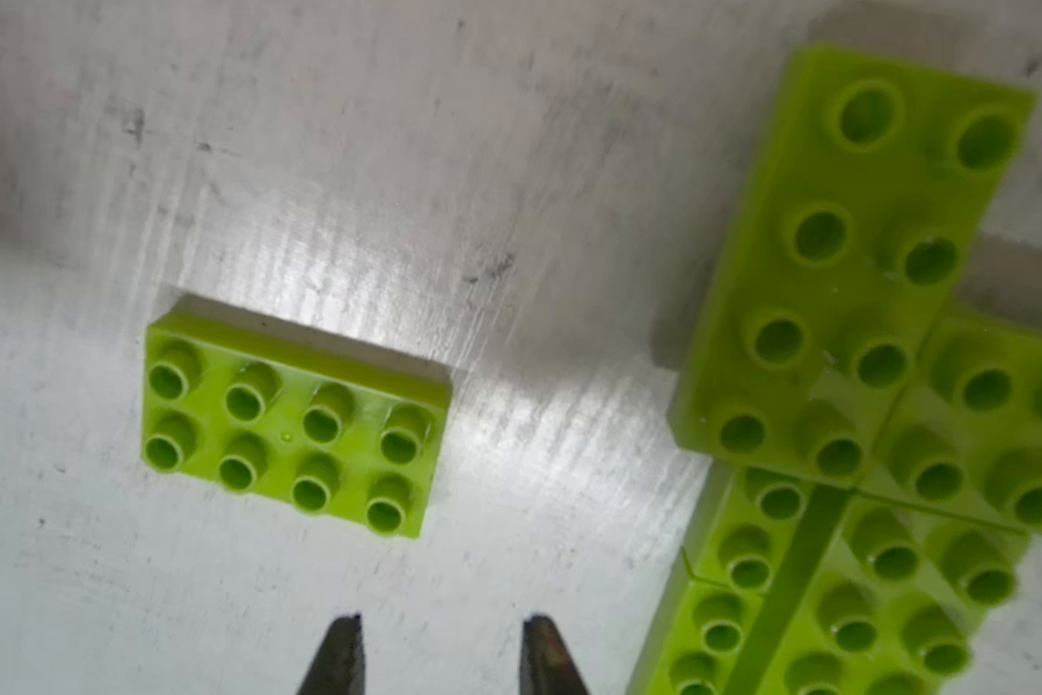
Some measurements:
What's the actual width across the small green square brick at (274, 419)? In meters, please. Roughly 0.034 m.
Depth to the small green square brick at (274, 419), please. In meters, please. Roughly 0.131 m.
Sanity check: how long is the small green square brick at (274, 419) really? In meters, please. Roughly 0.063 m.
